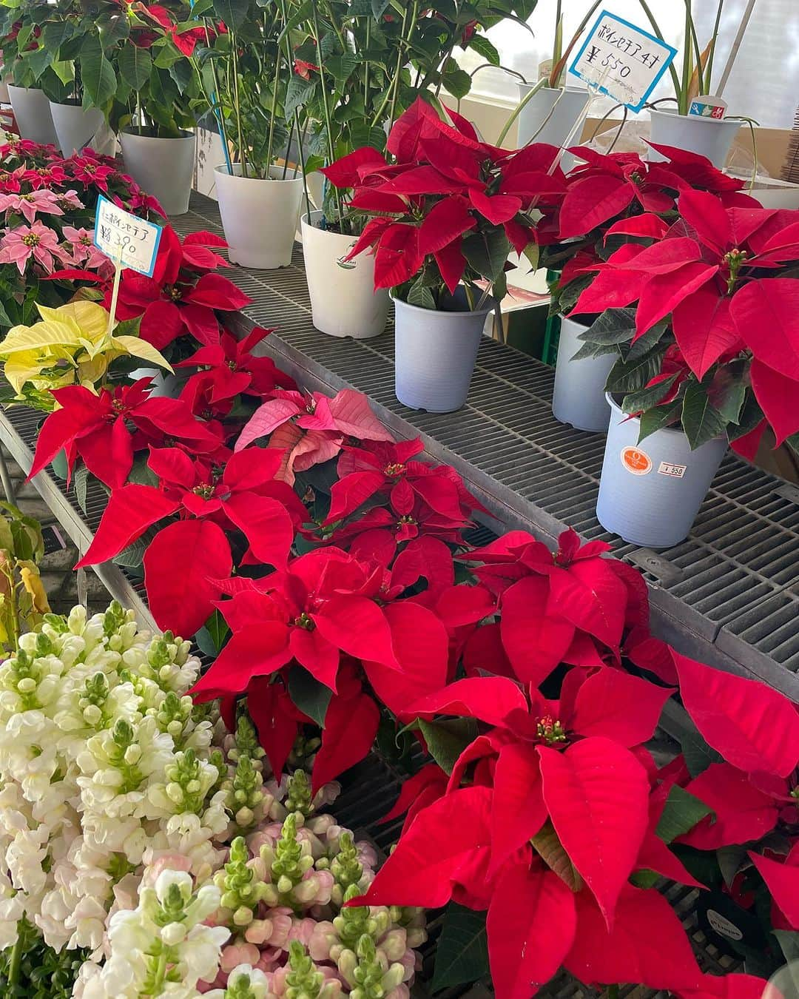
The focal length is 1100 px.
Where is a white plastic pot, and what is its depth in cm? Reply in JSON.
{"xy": [652, 482], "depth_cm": 106.0}
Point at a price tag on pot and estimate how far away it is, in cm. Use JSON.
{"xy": [622, 60], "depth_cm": 116.9}
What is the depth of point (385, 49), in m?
1.402
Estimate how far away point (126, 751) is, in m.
0.847
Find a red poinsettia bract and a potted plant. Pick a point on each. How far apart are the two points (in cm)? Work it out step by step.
Red poinsettia bract: pixel (197, 527), depth: about 104.3 cm
Potted plant: pixel (442, 242), depth: about 111.8 cm
Difference in the image plane: about 37.3 cm
Depth difference = 111.8 - 104.3 = 7.5 cm
Distance = sqrt(difference in the image plane^2 + depth difference^2) = sqrt(37.3^2 + 7.5^2) = 38.0 cm
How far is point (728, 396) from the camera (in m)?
0.966
